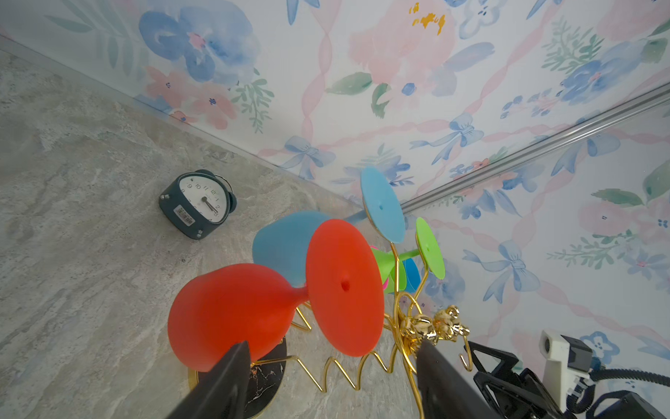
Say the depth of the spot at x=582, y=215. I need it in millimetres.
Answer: It's roughly 646 millimetres from the lens.
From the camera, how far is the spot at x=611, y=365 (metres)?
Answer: About 0.56 metres.
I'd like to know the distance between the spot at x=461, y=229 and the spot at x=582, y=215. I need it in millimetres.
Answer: Roughly 315 millimetres.
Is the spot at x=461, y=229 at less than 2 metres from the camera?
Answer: Yep.
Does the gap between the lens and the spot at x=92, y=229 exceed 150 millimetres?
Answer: Yep.
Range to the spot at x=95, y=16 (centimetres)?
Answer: Roughly 35 centimetres from the viewpoint.
